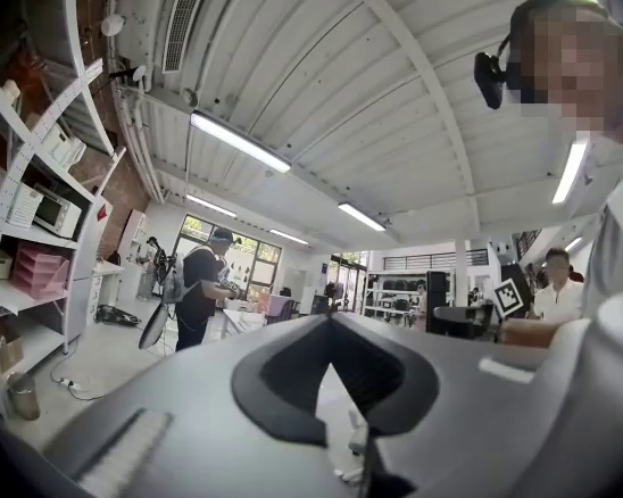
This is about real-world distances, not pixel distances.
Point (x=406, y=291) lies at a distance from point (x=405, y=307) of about 37 cm.
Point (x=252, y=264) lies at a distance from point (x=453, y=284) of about 515 cm.
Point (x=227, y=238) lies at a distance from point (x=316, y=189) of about 157 cm.
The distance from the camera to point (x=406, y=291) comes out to 333 cm.
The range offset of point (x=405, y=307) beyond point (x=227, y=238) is 183 cm.
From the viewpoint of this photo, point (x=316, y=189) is 255 cm away.
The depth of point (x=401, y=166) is 193 cm.
